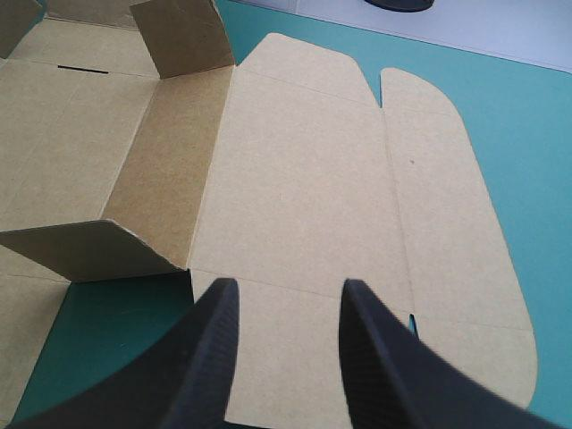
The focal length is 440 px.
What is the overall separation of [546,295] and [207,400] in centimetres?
39.2

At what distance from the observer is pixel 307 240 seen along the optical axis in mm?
381

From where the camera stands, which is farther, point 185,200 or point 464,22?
point 464,22

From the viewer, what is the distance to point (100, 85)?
49.6 centimetres

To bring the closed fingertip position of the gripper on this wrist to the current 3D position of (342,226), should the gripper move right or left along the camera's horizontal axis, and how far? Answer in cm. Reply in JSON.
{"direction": "right", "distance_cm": 5.1}

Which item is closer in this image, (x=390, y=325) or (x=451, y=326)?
(x=390, y=325)

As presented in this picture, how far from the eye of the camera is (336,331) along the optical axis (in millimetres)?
332

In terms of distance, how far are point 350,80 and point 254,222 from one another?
0.283m

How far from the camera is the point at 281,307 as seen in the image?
1.091ft

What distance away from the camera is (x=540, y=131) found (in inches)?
21.42

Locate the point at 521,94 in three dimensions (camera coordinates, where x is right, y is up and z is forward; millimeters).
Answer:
(316, 133, 596)

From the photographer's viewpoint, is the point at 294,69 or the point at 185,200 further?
the point at 294,69

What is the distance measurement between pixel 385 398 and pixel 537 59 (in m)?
0.726

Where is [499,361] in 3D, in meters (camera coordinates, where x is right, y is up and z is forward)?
(0.164, -0.129, 0.342)

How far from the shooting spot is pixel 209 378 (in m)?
0.083

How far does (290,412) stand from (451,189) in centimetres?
28.5

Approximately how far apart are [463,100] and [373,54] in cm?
14.2

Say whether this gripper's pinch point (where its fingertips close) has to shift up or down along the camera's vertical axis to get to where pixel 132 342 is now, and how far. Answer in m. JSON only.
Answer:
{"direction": "down", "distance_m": 0.076}

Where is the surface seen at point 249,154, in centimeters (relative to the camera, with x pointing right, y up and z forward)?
(-3.5, 3.9, 43.4)

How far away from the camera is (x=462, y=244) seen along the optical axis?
416mm

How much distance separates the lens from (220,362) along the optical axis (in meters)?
0.095

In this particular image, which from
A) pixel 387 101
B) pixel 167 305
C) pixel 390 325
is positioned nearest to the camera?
pixel 390 325

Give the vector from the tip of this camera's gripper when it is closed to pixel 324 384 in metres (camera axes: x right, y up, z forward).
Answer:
(0.026, -0.099, 0.181)

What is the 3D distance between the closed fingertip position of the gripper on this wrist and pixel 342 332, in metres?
0.016

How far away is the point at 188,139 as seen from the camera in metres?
0.429

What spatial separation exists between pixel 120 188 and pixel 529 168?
43.3cm

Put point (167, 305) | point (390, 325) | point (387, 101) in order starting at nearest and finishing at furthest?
1. point (390, 325)
2. point (167, 305)
3. point (387, 101)
